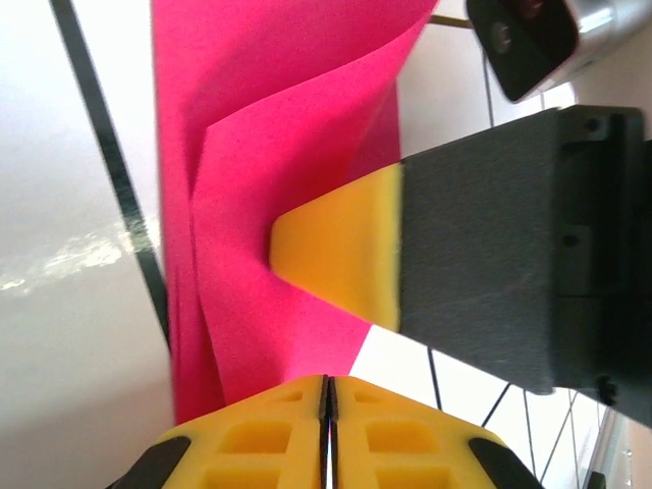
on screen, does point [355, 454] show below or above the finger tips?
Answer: below
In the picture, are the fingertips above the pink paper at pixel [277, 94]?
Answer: no
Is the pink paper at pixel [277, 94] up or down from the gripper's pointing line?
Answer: up
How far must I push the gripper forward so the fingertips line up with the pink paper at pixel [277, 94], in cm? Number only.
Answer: 4.8
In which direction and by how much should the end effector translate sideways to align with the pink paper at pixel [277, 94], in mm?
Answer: 14 to the left
